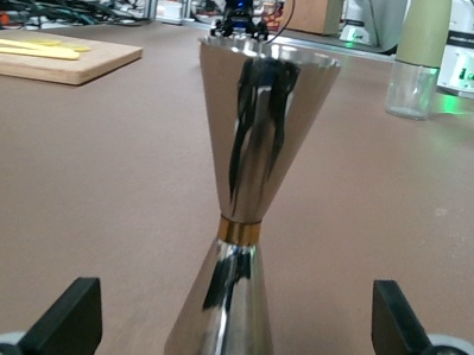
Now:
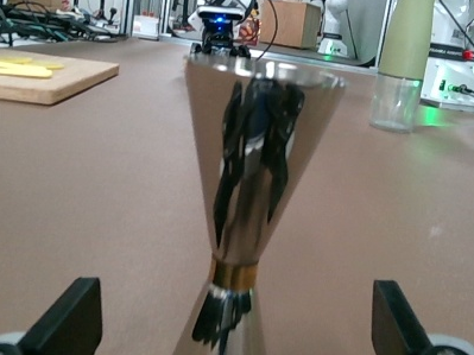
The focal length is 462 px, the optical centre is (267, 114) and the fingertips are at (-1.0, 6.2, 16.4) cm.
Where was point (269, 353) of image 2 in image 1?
[271, 320]
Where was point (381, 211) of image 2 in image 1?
[391, 193]
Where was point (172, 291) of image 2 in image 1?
[187, 254]
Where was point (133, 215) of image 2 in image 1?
[153, 187]
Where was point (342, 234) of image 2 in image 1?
[351, 212]
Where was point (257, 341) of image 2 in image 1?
[259, 302]
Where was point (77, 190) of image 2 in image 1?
[102, 164]
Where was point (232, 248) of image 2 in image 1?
[238, 207]
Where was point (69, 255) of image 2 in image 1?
[91, 224]
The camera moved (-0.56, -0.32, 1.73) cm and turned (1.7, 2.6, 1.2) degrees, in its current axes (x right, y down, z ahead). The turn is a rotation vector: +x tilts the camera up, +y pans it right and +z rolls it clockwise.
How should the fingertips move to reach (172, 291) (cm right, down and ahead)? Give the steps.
Same point in image 1: (187, 254)
Lens distortion: small
With the camera's turn undone = (187, 254) rotated by (-1.7, -2.6, -1.2) degrees = (168, 272)
Disparity in y = 272 - 291 = -19 px
Pixels from centre = 272 - 114 = 158 px
Depth = (focal length · move down - pixels from centre · move ahead) / disparity = (462 · (-0.32) - 158 · 1.73) / (-19) = (-147.84 - 273.34) / (-19) = -421.18 / (-19) = 22.2 cm
Right of the camera = (x - centre x) · depth / focal length = (172 - 267) · 22.2 / 462 = -4.6 cm
Down from the camera = (y - centre y) · depth / focal length = (291 - 114) · 22.2 / 462 = 8.5 cm
From the fingertips = (right, down, depth) - fingertips = (-4.6, 8.5, 22.2) - (-1.0, 6.2, 16.4) = (-3.6, 2.3, 5.8) cm
Would closing now pinch that exact spot? no
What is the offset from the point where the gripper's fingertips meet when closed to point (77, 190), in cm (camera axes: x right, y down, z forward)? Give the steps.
Same point in image 1: (102, 164)
Lens distortion: small
With the camera's turn undone = (102, 164) rotated by (-1.7, -2.6, -1.2) degrees = (79, 183)
Disparity in y = 183 - 190 = -7 px, too small to triangulate
Depth ≈ 31.0 cm
Right of the camera = (x - centre x) · depth / focal length = (77 - 267) · 31.0 / 462 = -12.7 cm
Down from the camera = (y - centre y) · depth / focal length = (190 - 114) · 31.0 / 462 = 5.1 cm
From the fingertips = (right, down, depth) - fingertips = (-12.7, 5.1, 31.0) - (-1.0, 6.2, 16.4) = (-11.7, -1.1, 14.6) cm
Would closing now pinch that exact spot? no
